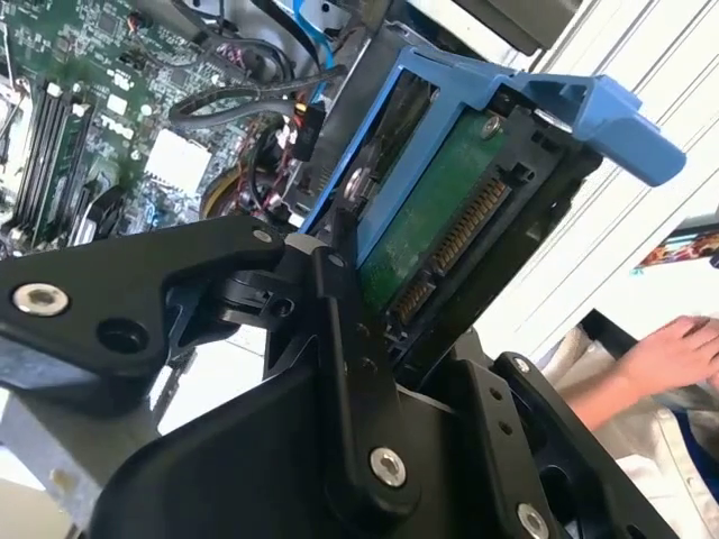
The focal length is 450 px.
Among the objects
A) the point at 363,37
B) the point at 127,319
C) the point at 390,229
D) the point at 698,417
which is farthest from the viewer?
the point at 698,417

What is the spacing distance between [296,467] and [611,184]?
438 millimetres

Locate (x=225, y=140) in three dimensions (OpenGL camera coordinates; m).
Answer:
(-0.111, 0.106, -0.373)

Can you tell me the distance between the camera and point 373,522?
0.200ft

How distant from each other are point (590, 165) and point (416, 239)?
4.2 cm

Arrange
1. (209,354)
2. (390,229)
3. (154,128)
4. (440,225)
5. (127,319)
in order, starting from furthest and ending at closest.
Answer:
(154,128)
(209,354)
(390,229)
(440,225)
(127,319)

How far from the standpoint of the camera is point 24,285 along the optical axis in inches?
2.55

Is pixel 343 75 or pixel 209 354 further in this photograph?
pixel 209 354

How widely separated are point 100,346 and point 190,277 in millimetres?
25

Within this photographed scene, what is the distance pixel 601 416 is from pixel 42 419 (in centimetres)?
73.4

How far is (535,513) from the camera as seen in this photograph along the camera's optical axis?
0.233 feet

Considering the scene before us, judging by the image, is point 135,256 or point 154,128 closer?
point 135,256

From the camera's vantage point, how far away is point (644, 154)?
3.09 inches

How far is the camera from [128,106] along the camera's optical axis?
0.357 metres

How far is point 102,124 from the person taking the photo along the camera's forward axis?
0.364 metres

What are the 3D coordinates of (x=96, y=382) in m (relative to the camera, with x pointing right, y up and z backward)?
(-0.036, -0.016, -0.061)

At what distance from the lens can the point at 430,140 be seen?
12.1cm

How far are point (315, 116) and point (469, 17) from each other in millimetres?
88

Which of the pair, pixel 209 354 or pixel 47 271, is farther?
pixel 209 354

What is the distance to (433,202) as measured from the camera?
4.35 inches

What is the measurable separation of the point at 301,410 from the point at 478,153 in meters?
0.067

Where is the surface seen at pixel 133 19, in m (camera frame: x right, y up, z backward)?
(-0.162, 0.179, -0.318)

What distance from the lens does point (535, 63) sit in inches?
8.30
